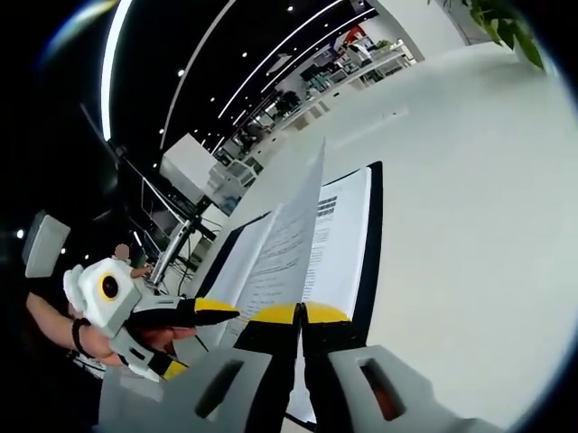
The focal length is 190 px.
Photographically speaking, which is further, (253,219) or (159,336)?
(253,219)

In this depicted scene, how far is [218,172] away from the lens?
3.620 m

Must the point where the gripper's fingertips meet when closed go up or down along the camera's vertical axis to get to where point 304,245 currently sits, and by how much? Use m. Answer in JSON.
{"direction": "up", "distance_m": 0.031}

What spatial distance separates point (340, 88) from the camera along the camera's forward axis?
1.798m

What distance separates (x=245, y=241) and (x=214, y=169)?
3.742 m

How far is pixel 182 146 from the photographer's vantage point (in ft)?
13.022

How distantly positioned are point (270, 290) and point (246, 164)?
3310 mm

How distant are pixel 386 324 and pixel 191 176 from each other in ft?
15.256

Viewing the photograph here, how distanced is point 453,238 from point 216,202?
4.416 metres

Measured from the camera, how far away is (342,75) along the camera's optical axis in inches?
122.55

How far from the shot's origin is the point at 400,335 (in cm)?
9.8

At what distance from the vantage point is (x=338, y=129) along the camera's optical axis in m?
0.518

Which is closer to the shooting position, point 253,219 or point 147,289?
point 253,219

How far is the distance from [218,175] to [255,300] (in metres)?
3.949

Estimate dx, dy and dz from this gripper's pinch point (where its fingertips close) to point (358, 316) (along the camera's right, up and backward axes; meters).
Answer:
(0.045, -0.013, -0.005)

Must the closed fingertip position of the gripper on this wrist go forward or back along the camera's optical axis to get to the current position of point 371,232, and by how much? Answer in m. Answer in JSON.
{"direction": "forward", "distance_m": 0.055}

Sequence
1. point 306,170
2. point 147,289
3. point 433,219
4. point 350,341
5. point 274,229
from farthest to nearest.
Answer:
point 147,289 → point 306,170 → point 274,229 → point 433,219 → point 350,341

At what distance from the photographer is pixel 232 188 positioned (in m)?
3.770

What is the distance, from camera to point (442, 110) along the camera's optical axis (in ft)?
0.678

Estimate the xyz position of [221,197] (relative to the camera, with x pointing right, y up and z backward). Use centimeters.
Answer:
(-171.8, 54.5, -413.8)

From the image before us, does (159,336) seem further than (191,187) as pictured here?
No

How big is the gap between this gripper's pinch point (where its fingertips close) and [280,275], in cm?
10.5

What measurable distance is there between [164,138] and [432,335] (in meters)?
5.023

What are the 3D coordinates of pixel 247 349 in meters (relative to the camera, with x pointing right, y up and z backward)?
(-0.019, -0.050, -0.060)

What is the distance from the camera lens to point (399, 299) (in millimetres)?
117

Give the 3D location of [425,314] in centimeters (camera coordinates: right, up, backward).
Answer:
(8.6, -6.3, -9.4)

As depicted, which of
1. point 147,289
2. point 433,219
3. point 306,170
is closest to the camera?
point 433,219
